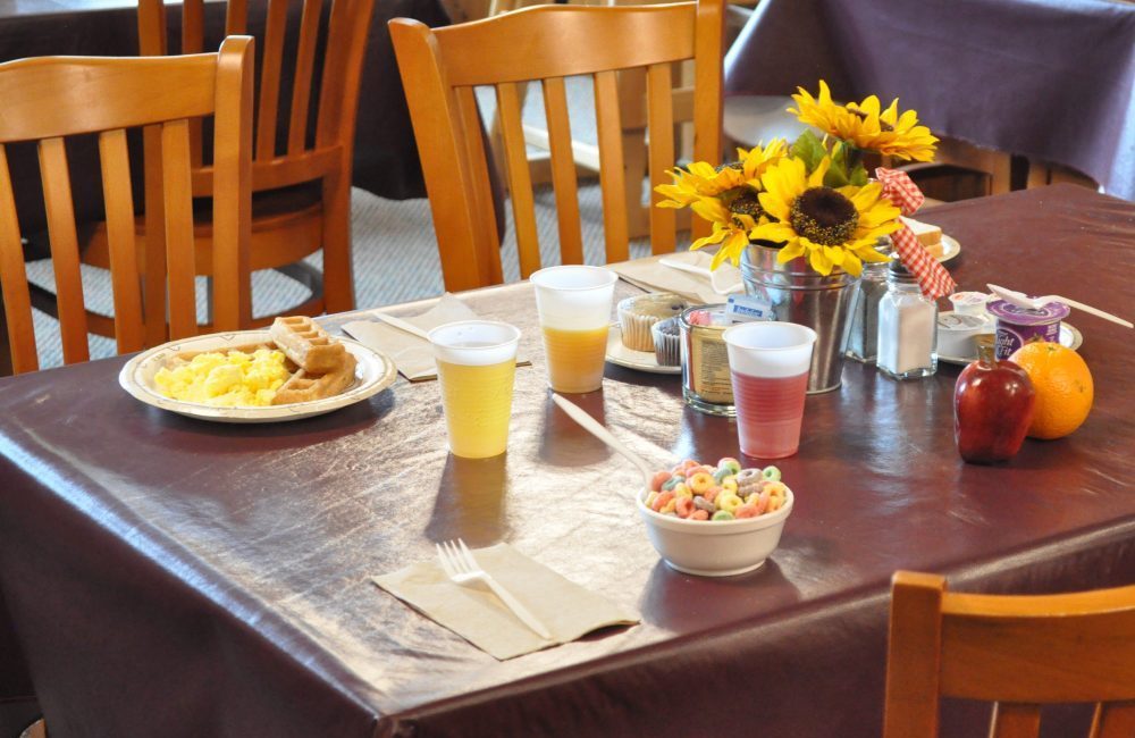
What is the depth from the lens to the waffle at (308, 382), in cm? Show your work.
Edges: (272, 399), (355, 370)
Physical size parallel to the image plane ≈ 6.9 cm
Size in pixels = sqrt((355 - 272)^2 + (399 - 370)^2) = 88 px
Focal length ≈ 2810 px
Depth = focal length * physical size / size in pixels = 2810 * 6.9 / 88 = 220.3 cm
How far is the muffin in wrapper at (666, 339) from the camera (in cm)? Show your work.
Edges: (667, 318), (668, 367)
Physical size parallel to the image plane ≈ 3.9 cm
Size in pixels = sqrt((668 - 667)^2 + (367 - 318)^2) = 49 px
Depth = focal length * physical size / size in pixels = 2810 * 3.9 / 49 = 223.7 cm
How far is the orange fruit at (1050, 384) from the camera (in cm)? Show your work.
Edges: (1050, 342), (1050, 440)
Physical size parallel to the image plane ≈ 7.3 cm
Size in pixels = 440 - 342 = 98 px
Depth = focal length * physical size / size in pixels = 2810 * 7.3 / 98 = 209.3 cm
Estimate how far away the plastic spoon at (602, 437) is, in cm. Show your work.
Edges: (553, 392), (652, 478)
Physical size parallel to the image plane ≈ 9.7 cm
Size in pixels = sqrt((652 - 553)^2 + (478 - 392)^2) = 131 px
Depth = focal length * physical size / size in pixels = 2810 * 9.7 / 131 = 208.1 cm
